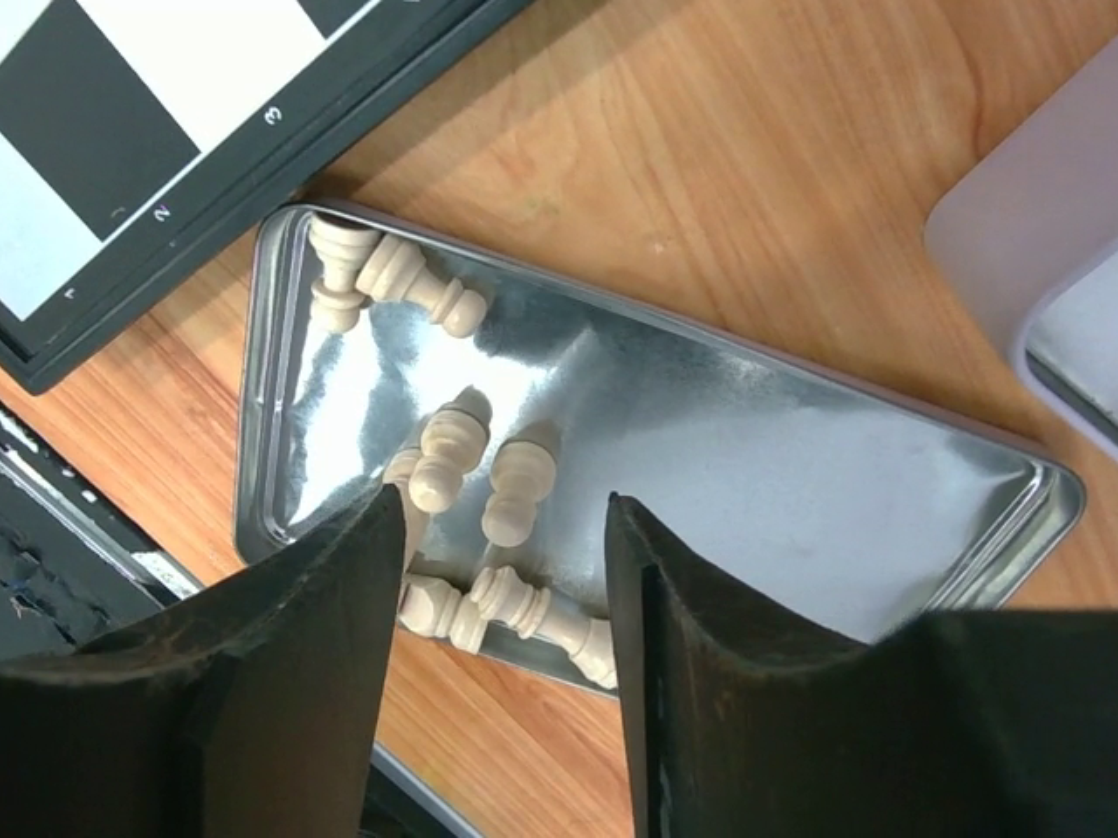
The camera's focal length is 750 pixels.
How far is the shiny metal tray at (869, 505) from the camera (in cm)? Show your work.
True size ≈ 19.8 cm
Edges: (247, 373), (1082, 507)
Apparent size = √((1082 - 247)² + (507 - 373)²) = 846 px
Depth = focal length × true size / apparent size = 750 × 19.8 / 846 = 17.6 cm
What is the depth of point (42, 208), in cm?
16.0
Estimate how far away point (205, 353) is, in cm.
20.0
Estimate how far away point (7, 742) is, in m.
0.042
